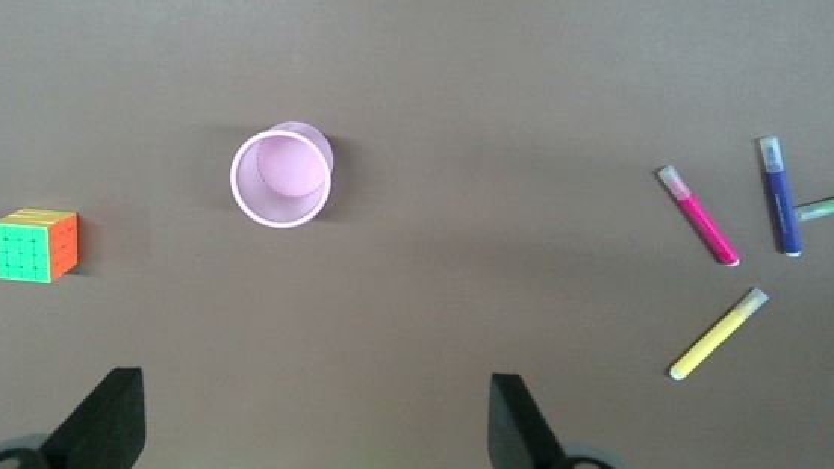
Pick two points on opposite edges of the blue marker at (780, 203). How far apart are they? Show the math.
Physical size ≈ 12.6 cm
Endpoints: (768, 138), (791, 255)
Size in pixels = √((791 − 768)² + (255 − 138)²) = 119 px
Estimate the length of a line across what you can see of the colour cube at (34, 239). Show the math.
Physical size ≈ 7.9 cm
Endpoints: (34, 209), (34, 282)
Size in pixels = 282 − 209 = 73 px
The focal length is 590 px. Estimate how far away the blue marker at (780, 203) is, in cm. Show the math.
Depth = focal length × physical size ÷ size in pixels = 590 × 12.6 ÷ 119 = 62.5 cm
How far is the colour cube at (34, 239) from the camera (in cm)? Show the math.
Depth = focal length × physical size ÷ size in pixels = 590 × 7.9 ÷ 73 = 63.8 cm
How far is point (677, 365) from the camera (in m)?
0.646
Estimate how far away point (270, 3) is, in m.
0.582
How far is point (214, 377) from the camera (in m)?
0.675
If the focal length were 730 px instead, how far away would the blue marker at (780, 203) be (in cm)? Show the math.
Depth = focal length × physical size ÷ size in pixels = 730 × 12.6 ÷ 119 = 77.3 cm
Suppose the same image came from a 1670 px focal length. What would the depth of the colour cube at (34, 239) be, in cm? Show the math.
Depth = focal length × physical size ÷ size in pixels = 1670 × 7.9 ÷ 73 = 180.7 cm
